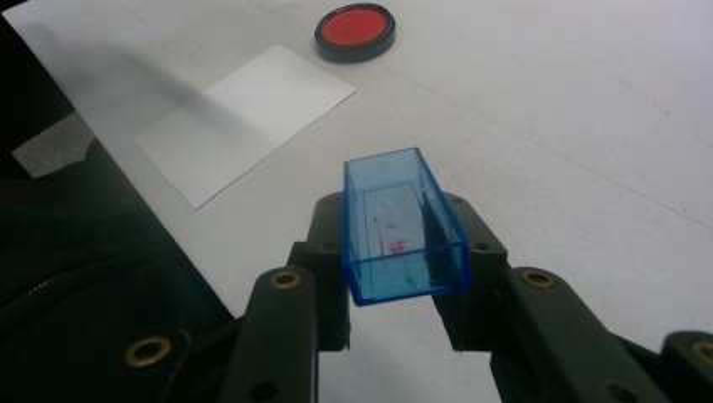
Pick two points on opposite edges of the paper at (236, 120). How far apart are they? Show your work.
Real size ≈ 14.4 cm
Opposite edges: (163, 174), (311, 66)
Apparent size = √((311 - 163)² + (174 - 66)²) = 183 px
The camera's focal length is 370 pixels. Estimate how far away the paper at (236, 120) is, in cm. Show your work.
Depth = focal length × real size / apparent size = 370 × 14.4 / 183 = 29.1 cm
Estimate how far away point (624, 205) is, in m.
0.20
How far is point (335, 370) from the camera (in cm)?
17.2
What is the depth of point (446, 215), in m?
0.08
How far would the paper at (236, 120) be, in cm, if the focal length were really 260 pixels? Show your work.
Depth = focal length × real size / apparent size = 260 × 14.4 / 183 = 20.5 cm
